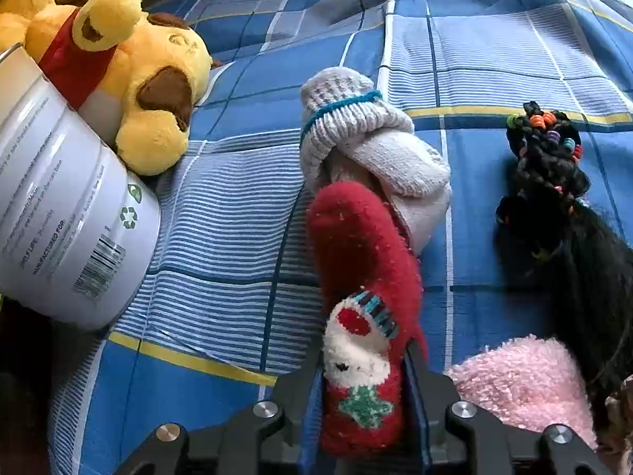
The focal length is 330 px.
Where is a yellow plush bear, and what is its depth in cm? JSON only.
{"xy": [133, 70], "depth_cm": 15.4}
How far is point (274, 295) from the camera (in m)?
0.148
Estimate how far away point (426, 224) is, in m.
0.125
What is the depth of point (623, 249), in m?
0.090
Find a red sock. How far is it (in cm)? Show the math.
Position in the image: (371, 282)
Edges: (328, 319), (419, 314)
Size in the image = sqrt((419 - 328)^2 + (319 - 314)^2) = 91 px
Actual size ≈ 2.8 cm
Depth = focal length * actual size / size in the image = 330 * 2.8 / 91 = 10.2 cm
